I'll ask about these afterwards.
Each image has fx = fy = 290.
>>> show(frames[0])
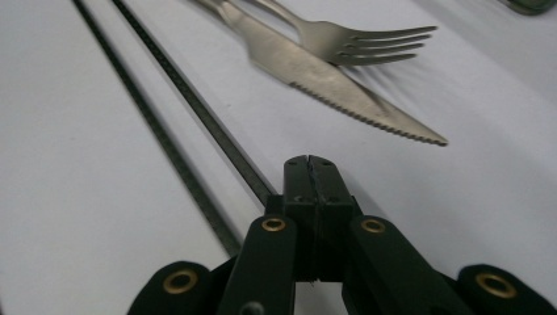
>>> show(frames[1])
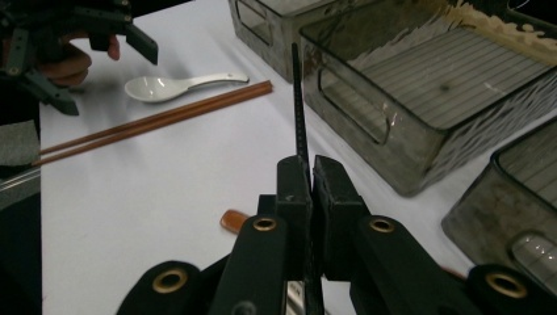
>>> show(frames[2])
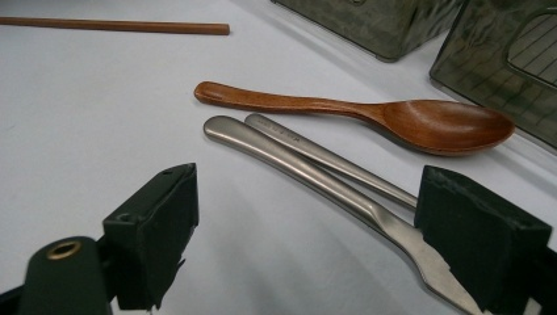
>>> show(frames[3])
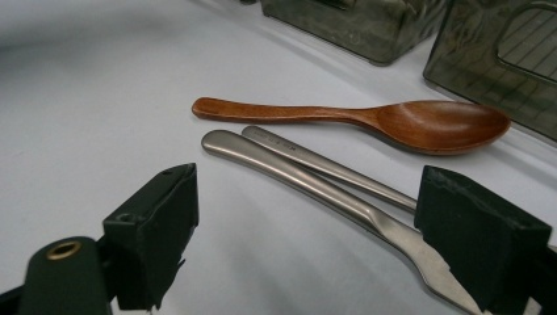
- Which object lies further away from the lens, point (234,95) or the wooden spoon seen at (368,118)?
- point (234,95)
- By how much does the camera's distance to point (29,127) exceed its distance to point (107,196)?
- approx. 1.7 inches
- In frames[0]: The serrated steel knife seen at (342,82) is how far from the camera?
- approx. 5.2 inches
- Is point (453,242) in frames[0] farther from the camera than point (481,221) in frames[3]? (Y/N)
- Y
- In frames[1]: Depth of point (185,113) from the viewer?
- approx. 11.9 inches
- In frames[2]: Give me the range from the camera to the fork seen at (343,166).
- approx. 5.9 inches
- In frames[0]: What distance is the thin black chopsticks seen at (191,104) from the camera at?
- approx. 5.4 inches
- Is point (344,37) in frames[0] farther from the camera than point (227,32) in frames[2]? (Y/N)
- N
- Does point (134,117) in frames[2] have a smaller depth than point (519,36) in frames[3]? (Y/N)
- N
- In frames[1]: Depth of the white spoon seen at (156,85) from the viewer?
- approx. 12.8 inches
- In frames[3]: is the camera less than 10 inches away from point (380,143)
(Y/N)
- Y
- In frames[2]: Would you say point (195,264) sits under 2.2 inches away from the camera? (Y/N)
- N
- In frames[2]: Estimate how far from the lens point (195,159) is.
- approx. 6.2 inches
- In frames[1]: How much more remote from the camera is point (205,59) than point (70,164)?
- approx. 3.8 inches
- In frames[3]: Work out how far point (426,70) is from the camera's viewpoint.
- approx. 7.5 inches
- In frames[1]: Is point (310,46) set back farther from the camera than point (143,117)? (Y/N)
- N
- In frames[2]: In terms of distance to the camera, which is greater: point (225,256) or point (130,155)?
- point (130,155)
